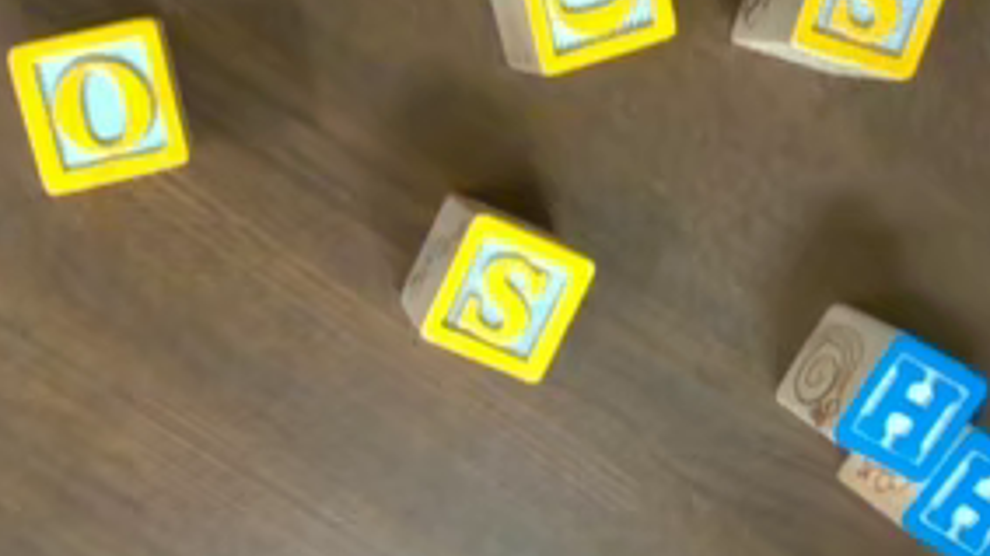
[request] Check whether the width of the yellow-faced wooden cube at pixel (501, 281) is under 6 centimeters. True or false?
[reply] true
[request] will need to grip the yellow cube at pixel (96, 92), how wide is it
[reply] around 3.1 centimeters
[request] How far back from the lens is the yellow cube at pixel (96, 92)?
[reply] around 22.9 centimeters
